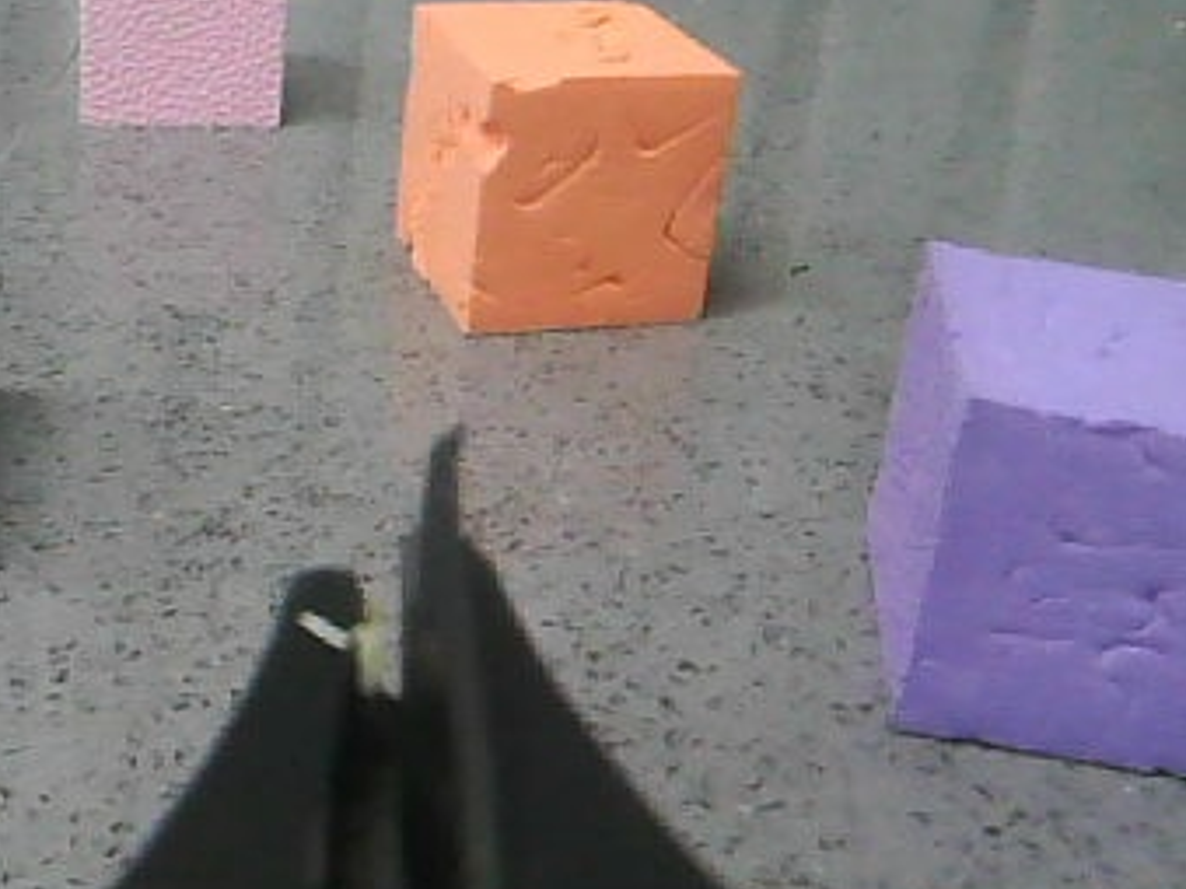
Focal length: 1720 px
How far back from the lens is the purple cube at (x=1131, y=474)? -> 0.248 meters.
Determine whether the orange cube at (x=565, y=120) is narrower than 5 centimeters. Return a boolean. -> false
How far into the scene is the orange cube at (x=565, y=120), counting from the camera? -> The orange cube at (x=565, y=120) sits about 0.377 meters away.
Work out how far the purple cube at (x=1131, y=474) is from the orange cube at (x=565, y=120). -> Straight line: 0.156 meters.
